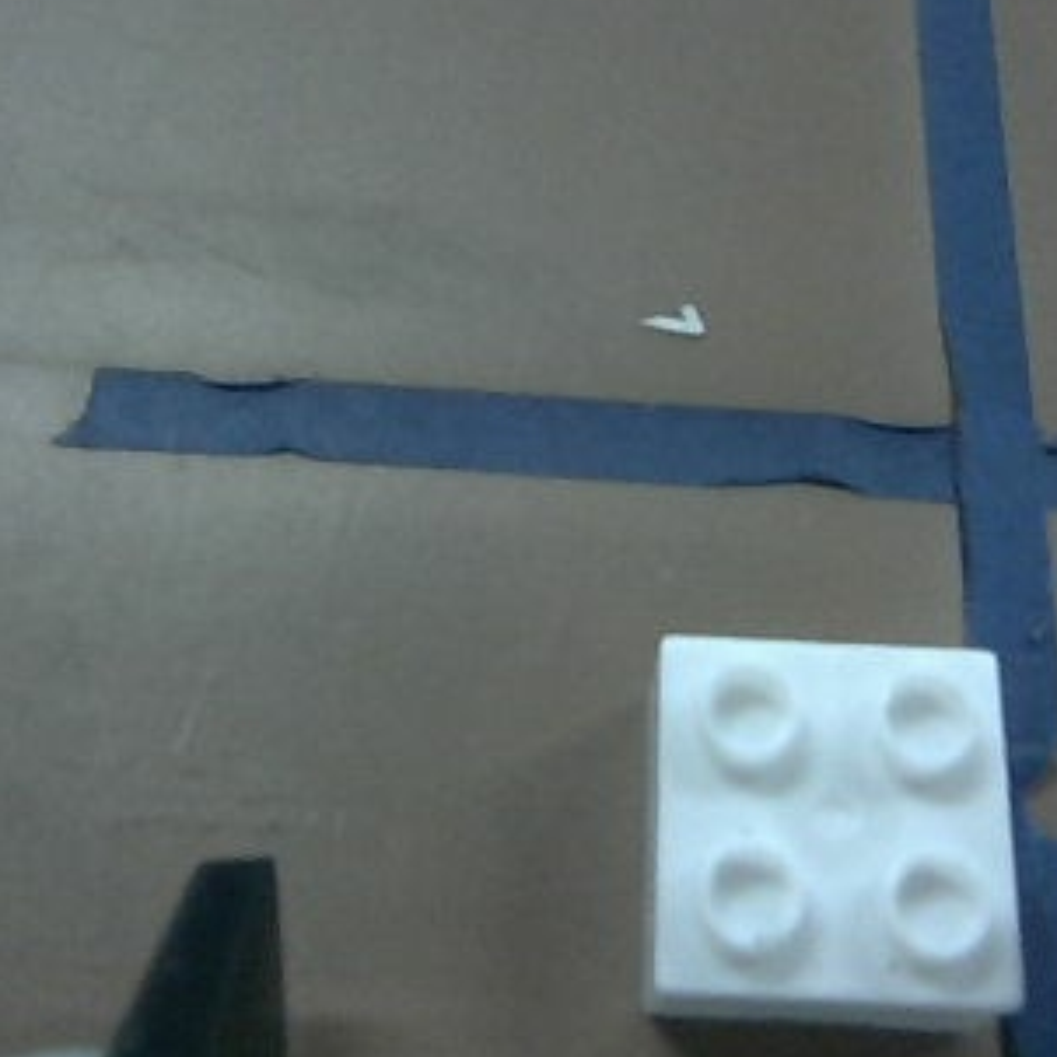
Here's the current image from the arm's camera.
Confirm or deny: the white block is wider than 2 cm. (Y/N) Y.
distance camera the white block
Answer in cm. 14.2
